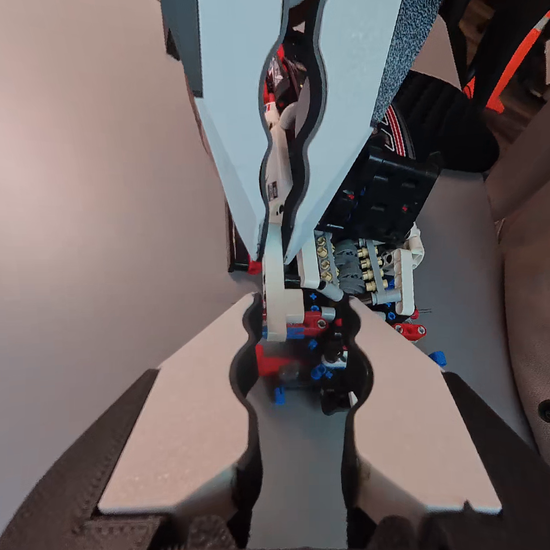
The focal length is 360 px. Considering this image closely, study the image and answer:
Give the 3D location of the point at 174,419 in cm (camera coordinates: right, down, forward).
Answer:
(-2.2, 3.2, 7.8)

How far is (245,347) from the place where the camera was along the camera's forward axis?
0.101 m

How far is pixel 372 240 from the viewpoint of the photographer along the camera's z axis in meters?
0.207

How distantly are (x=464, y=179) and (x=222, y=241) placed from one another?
0.903 ft

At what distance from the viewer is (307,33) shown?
135 millimetres

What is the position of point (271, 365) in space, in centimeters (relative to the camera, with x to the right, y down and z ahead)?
(-0.1, 4.6, 17.6)

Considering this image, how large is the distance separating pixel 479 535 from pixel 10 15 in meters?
0.370

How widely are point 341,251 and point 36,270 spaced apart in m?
0.154

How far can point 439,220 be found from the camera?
1.048ft

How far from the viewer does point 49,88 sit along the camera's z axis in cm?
25.6

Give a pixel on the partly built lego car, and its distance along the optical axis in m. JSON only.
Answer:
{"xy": [367, 266], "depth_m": 0.212}

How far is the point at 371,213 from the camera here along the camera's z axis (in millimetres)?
190

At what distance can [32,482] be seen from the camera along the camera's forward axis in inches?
5.30

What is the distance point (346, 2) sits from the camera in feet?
0.413

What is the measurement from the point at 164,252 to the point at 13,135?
0.103m
